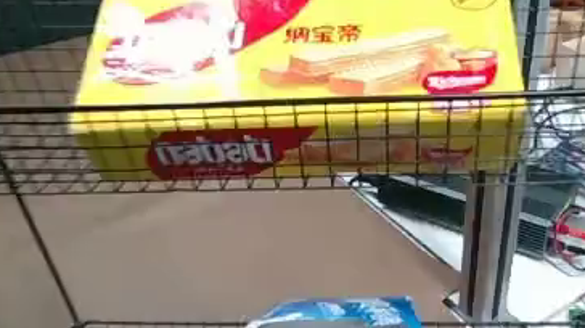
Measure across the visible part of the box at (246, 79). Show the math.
True size ≈ 19.5 cm
Opposite edges: (79, 85), (519, 70)
Apparent size = √((519 − 79)² + (85 − 70)²) = 440 px
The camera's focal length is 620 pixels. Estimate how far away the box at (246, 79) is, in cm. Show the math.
Distance = focal length × true size / apparent size = 620 × 19.5 / 440 = 27.5 cm
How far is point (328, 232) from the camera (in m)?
0.83
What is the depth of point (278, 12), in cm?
29.7
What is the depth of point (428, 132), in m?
0.26
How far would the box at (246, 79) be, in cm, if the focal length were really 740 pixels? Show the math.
Distance = focal length × true size / apparent size = 740 × 19.5 / 440 = 32.8 cm
